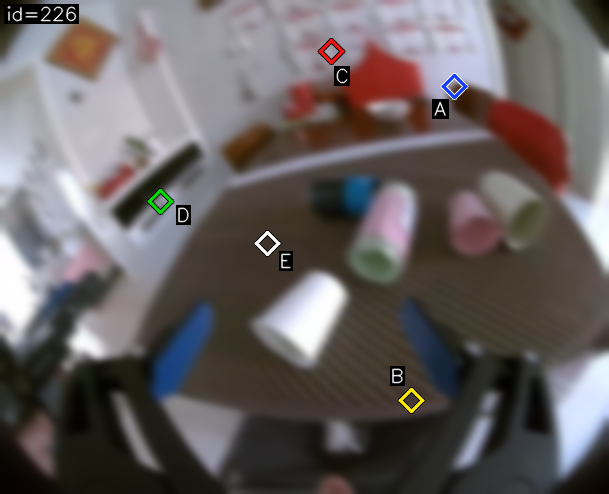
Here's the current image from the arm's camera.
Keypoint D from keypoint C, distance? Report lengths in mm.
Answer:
1316 mm
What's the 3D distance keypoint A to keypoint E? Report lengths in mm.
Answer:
1239 mm
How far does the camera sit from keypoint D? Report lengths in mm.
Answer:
1173 mm
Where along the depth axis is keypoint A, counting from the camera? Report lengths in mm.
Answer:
860 mm
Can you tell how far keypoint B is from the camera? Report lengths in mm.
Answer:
160 mm
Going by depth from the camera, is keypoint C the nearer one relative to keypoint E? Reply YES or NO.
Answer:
NO
